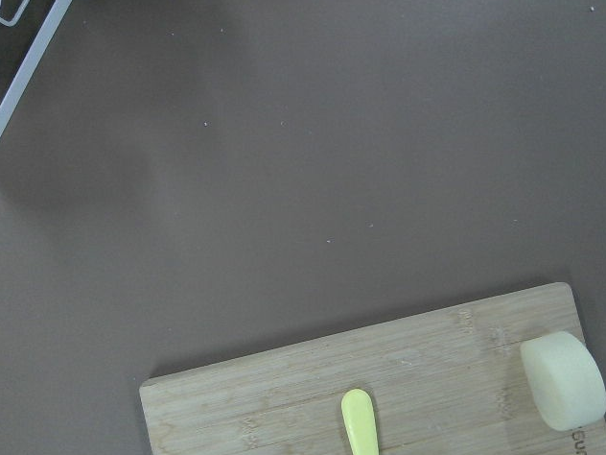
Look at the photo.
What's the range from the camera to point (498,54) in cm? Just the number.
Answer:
36.0
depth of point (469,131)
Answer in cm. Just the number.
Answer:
35.5
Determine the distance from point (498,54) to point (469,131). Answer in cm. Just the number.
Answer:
6.8
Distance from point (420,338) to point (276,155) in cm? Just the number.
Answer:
17.6
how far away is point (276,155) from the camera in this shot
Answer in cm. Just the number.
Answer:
35.1
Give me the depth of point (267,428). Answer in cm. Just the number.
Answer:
31.8
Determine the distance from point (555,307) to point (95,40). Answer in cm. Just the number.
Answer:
41.0
